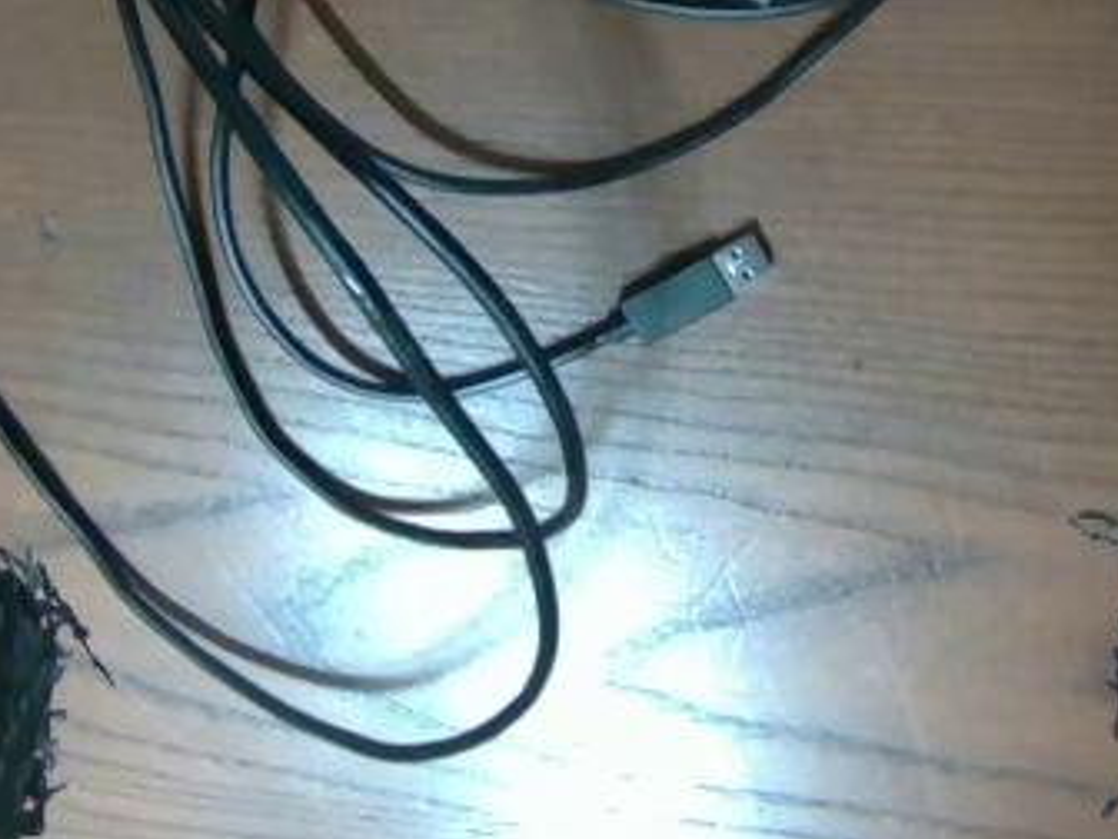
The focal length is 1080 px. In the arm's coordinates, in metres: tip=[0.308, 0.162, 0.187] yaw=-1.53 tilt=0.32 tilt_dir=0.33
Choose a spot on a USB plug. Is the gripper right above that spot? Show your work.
USB plug: pixel (713, 278)
Where the gripper would land: (635, 319)
Error right in the image ≈ 0.021 m
Error up in the image ≈ 0.012 m
Image right, in the arm's axes = (cos(yaw), sin(yaw)) = (cos(-1.53), sin(-1.53)) = (0.041, -0.999)
Image up, in the arm's axes = (-sin(yaw), cos(yaw)) = (0.999, 0.041)
Move = error right · image right + error up · image up = 0.021 · (0.041, -0.999) + 0.012 · (0.999, 0.041) = (0.013, -0.020) m
Goal = tip + move = (0.308, 0.162) + (0.013, -0.020) = (0.321, 0.142) m
Distance to move = √(0.013² + (-0.020)²) = 0.024 m
Lined up (within 0.02 m)? 0.024 ≥ 0.02, so no
